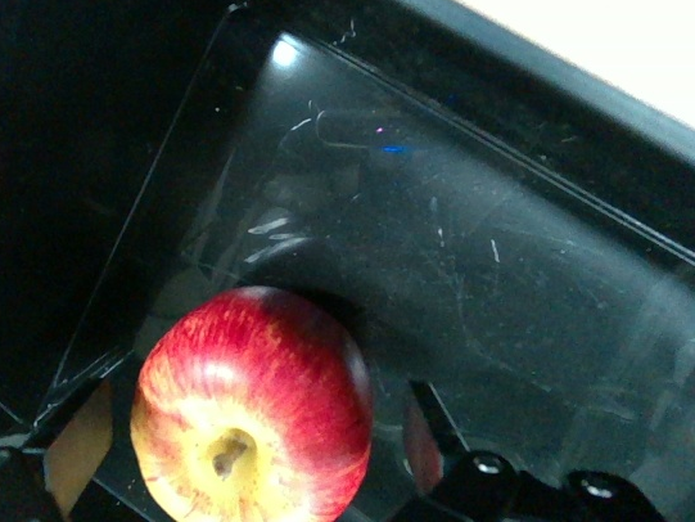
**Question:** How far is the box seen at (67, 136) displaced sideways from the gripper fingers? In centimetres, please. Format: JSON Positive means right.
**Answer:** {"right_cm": -5.2}

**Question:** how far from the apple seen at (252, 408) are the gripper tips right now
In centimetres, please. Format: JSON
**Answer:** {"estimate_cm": 3.8}

